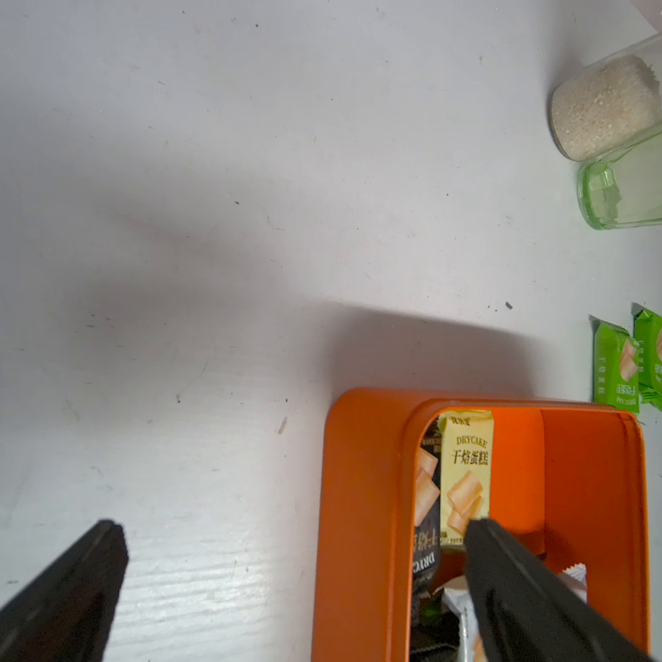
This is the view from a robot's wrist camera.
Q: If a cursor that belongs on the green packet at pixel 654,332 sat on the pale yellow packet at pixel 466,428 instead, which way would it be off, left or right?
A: Left.
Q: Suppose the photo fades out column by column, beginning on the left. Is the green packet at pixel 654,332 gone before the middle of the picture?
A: No.
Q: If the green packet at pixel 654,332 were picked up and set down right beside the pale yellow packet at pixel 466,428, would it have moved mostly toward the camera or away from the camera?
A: Toward the camera.
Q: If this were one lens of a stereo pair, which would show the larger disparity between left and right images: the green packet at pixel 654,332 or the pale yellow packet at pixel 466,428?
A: The pale yellow packet.
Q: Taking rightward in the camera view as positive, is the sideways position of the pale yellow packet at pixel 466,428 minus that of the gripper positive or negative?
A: Positive.
